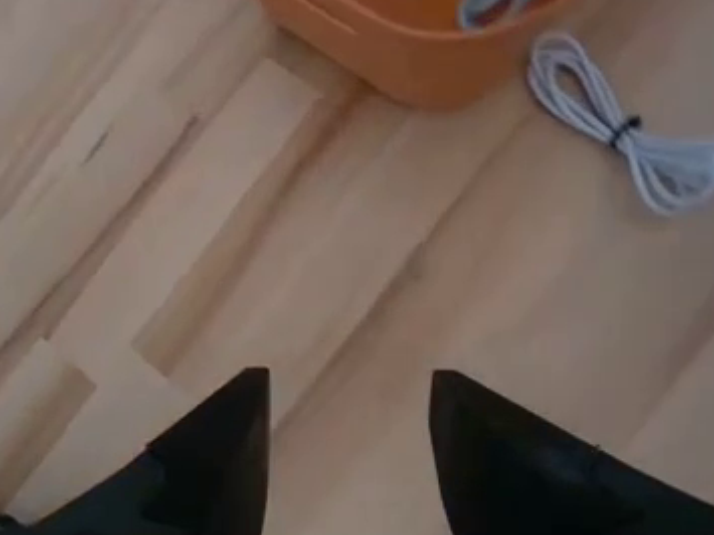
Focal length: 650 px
Input: Tell me the distance between the camera and the surface at x=377, y=318.
Options: 13.8 inches | 9.3 inches | 6.2 inches | 20.7 inches
Output: 13.8 inches
Input: How far away from the viewer does the surface at x=688, y=25 sit?
Options: 1.3 inches | 6.5 inches | 14.1 inches | 2.9 inches
Output: 14.1 inches
Input: Could you work out the distance between the surface at x=135, y=336 and the surface at x=536, y=49?
Options: 10.6 inches | 5.0 inches | 22.3 inches
Output: 10.6 inches
Input: How far is the surface at x=139, y=463 from where the picture was taken?
Options: 2.7 inches | 0.5 inches | 0.9 inches | 1.5 inches
Output: 2.7 inches
